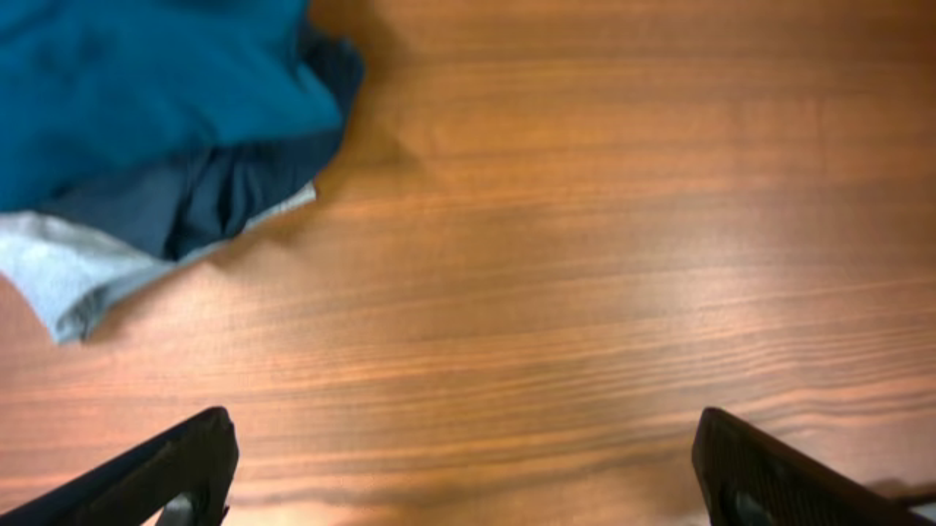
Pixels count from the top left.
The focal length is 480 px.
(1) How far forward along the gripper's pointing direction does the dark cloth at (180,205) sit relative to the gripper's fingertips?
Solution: approx. 10 in
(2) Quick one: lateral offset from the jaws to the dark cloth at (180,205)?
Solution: 8 in left
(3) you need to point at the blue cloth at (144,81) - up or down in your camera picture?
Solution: up
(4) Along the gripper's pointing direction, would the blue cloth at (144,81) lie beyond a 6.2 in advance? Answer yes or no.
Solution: yes
